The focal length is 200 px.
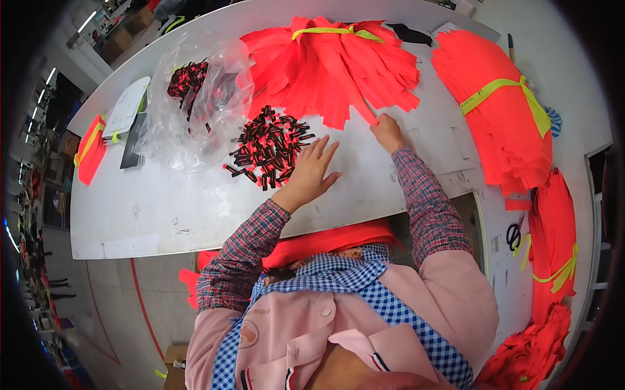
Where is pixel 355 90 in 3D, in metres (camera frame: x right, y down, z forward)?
(0.133, -0.333, 0.550)

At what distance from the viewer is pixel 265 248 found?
36.8 cm

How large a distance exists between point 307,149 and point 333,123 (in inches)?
7.16

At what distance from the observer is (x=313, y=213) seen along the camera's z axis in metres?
0.515

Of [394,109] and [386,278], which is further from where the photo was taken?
[394,109]

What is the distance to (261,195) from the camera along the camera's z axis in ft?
1.729

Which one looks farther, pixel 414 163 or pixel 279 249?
pixel 279 249

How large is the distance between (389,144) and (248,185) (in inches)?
14.97

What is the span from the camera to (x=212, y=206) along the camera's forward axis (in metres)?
0.525

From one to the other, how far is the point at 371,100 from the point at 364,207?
0.347 meters

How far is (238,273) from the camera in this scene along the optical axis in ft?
1.067

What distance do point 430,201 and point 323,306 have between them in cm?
27.4

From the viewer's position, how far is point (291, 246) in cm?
51.5

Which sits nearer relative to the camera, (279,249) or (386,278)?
(386,278)

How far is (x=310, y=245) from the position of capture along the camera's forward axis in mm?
519

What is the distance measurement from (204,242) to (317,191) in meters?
0.364

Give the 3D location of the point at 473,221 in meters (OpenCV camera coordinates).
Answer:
(0.580, 0.087, 0.551)

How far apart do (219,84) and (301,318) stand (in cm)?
70.0

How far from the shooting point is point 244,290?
12.61 inches

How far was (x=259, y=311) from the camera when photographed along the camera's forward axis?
8.49 inches

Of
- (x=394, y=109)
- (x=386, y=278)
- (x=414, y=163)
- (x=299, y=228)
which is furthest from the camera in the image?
(x=394, y=109)

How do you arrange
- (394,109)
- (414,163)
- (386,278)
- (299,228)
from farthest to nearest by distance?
(394,109)
(299,228)
(414,163)
(386,278)

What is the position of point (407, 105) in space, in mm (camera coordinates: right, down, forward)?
(315, -309, 561)
